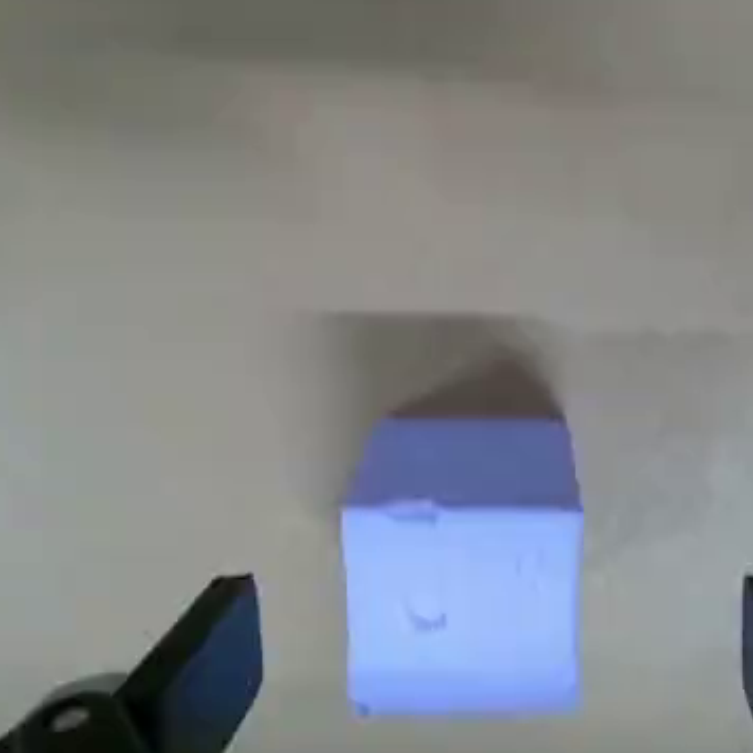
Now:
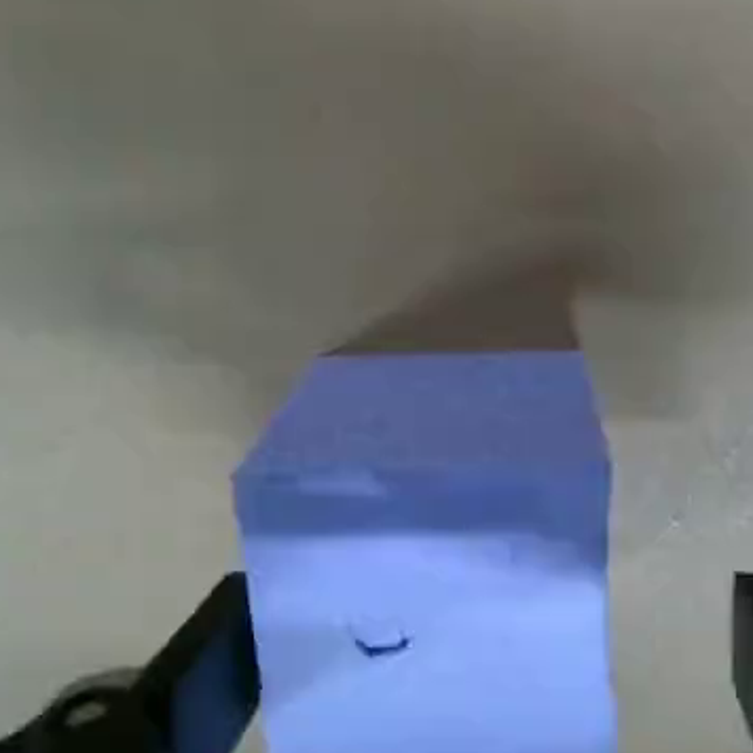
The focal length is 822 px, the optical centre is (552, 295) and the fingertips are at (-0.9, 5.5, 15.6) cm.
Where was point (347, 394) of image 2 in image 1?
[410, 447]
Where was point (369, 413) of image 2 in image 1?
[422, 464]
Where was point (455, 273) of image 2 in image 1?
[479, 358]
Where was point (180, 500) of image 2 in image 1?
[279, 516]
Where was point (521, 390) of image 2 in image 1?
[524, 450]
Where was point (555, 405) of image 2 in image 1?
[546, 462]
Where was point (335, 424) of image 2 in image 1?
[400, 471]
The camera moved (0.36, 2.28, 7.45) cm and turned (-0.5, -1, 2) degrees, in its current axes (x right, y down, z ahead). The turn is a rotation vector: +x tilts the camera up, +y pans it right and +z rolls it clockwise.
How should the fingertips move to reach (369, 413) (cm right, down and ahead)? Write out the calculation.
In image 1: (422, 464)
Lens distortion: small
Without the rotation = (422, 464) rotated by (0.5, 1, -2) degrees = (443, 460)
Disparity in x = 443 - 369 = 74 px
Pixels from centre = 443 - 552 = -109 px
Depth = (focal length · move right - pixels from centre · move ahead) / disparity = (822 · 0.36 - (-109) · 7.45) / 74 = (295.92 - (-812.05)) / 74 = 1107.97 / 74 = 15.0 cm
Right of the camera = (x - centre x) · depth / focal length = (369 - 552) · 15.0 / 822 = -3.3 cm
Down from the camera = (y - centre y) · depth / focal length = (413 - 295) · 15.0 / 822 = 2.2 cm
From the fingertips = (right, down, depth) - fingertips = (-3.3, 2.2, 15.0) - (-0.9, 5.5, 15.6) = (-2.4, -3.3, -0.6) cm
Between the fingers? no
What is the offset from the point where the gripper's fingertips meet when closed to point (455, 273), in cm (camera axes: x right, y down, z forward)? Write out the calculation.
In image 1: (479, 358)
Lens distortion: small
Without the rotation = (479, 358) rotated by (0.5, 1, -2) degrees = (496, 353)
Disparity in y = 353 - 273 = 80 px
Pixels from centre = 353 - 295 = 58 px
Depth = (focal length · move down - pixels from centre · move ahead) / disparity = (822 · 2.28 - 58 · 7.45) / 80 = (1874.16 - 432.1) / 80 = 1442.06 / 80 = 18.0 cm
Right of the camera = (x - centre x) · depth / focal length = (455 - 552) · 18.0 / 822 = -2.1 cm
Down from the camera = (y - centre y) · depth / focal length = (273 - 295) · 18.0 / 822 = -0.5 cm
From the fingertips = (right, down, depth) - fingertips = (-2.1, -0.5, 18.0) - (-0.9, 5.5, 15.6) = (-1.2, -6.0, 2.4) cm
Between the fingers? no
